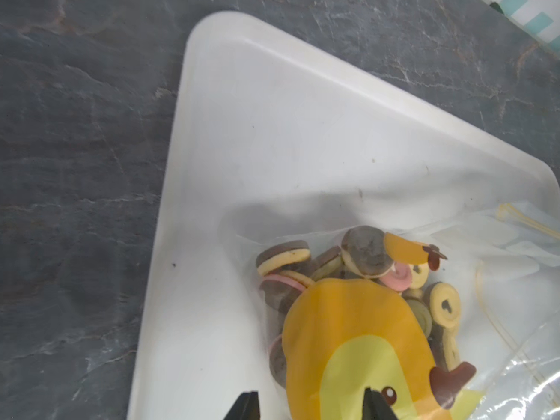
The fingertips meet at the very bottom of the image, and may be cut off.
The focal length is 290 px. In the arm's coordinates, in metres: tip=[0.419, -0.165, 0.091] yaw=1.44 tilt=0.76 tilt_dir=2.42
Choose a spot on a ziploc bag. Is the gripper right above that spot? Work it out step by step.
Ziploc bag: at (422, 337)
Where the gripper would land: (246, 361)
Offset right in the image ≈ 0.071 m
Offset up in the image ≈ 0.015 m
Image right, in the arm's axes = (cos(yaw), sin(yaw)) = (cos(1.44), sin(1.44)) = (0.130, 0.991)
Image up, in the arm's axes = (-sin(yaw), cos(yaw)) = (-0.991, 0.130)
Move = offset right × image right + offset up × image up = 0.071 × (0.130, 0.991) + 0.015 × (-0.991, 0.130) = (-0.006, 0.072) m
New position = tip + move = (0.419, -0.165) + (-0.006, 0.072) = (0.413, -0.093) m
Distance to move = √((-0.006)² + 0.072²) = 0.072 m
Lined up (within 0.02 m)? 0.072 ≥ 0.02, so no
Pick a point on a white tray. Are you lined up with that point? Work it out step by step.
White tray: at (305, 148)
Where the gripper would land: (246, 361)
Offset right in the image ≈ 0.036 m
Offset up in the image ≈ 0.125 m
Image right, in the arm's axes = (cos(yaw), sin(yaw)) = (cos(1.44), sin(1.44)) = (0.130, 0.991)
Image up, in the arm's axes = (-sin(yaw), cos(yaw)) = (-0.991, 0.130)
Move = offset right × image right + offset up × image up = 0.036 × (0.130, 0.991) + 0.125 × (-0.991, 0.130) = (-0.119, 0.052) m
New position = tip + move = (0.419, -0.165) + (-0.119, 0.052) = (0.300, -0.113) m
Distance to move = √((-0.119)² + 0.052²) = 0.130 m
Lined up (within 0.02 m)? 0.130 ≥ 0.02, so no
